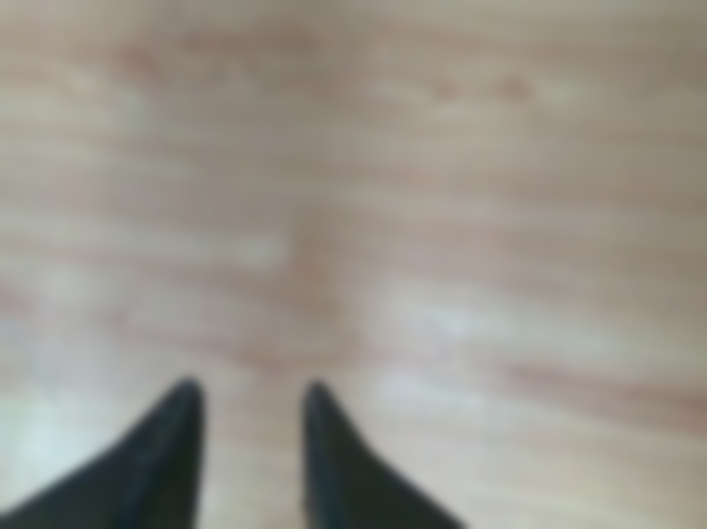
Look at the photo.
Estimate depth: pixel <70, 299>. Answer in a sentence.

That's 344 millimetres.

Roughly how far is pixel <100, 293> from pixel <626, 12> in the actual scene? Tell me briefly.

Estimated: 233 millimetres.

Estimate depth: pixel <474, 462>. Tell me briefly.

Roughly 348 millimetres from the viewpoint.

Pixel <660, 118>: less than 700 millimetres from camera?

yep

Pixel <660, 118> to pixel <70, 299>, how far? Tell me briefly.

Roughly 244 millimetres.

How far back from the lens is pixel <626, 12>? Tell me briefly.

Roughly 337 millimetres.

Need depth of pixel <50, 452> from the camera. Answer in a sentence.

Its depth is about 349 millimetres.

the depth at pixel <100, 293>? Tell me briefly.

About 344 millimetres from the camera.

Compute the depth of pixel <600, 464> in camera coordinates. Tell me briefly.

348 millimetres or so.

